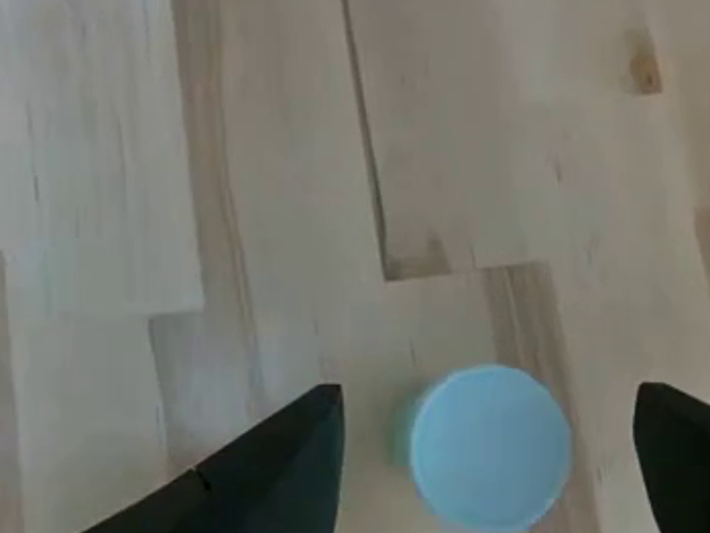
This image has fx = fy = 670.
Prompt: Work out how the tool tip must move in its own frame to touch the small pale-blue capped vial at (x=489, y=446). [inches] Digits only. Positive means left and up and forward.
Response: (0.1, 0.0, -0.2)

